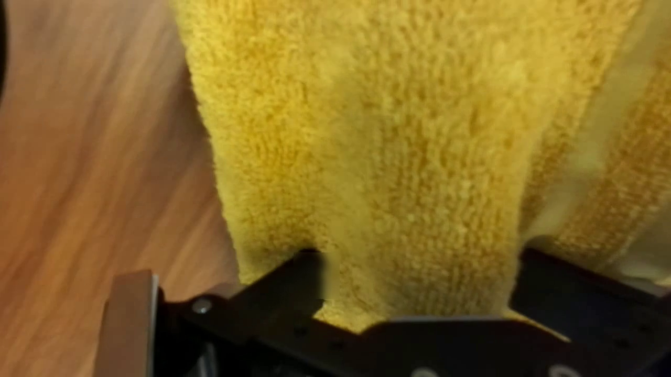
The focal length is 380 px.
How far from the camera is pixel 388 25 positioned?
0.092 m
